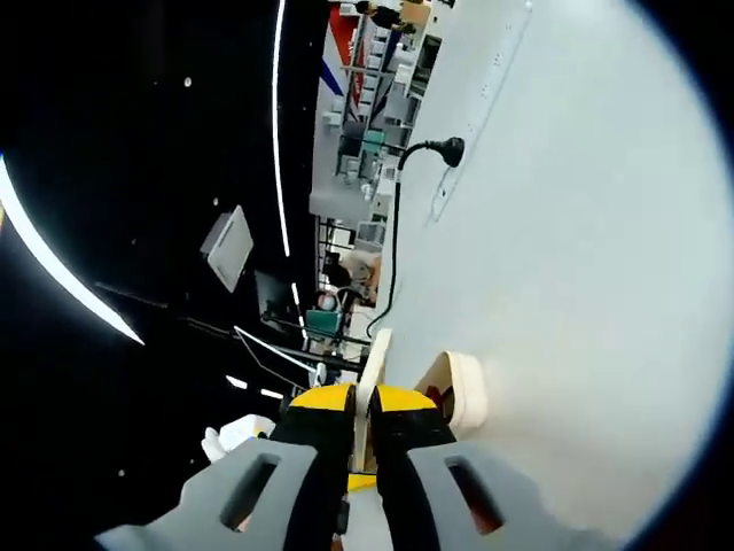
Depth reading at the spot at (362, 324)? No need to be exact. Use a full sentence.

In this image, the depth of the spot at (362, 324) is roughly 1.88 m.

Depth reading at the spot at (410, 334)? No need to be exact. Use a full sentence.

In this image, the depth of the spot at (410, 334) is roughly 0.37 m.

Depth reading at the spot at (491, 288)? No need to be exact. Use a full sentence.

In this image, the depth of the spot at (491, 288) is roughly 0.17 m.

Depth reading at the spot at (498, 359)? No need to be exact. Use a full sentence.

In this image, the depth of the spot at (498, 359) is roughly 0.14 m.

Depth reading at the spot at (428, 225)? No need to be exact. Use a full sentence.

In this image, the depth of the spot at (428, 225) is roughly 0.40 m.

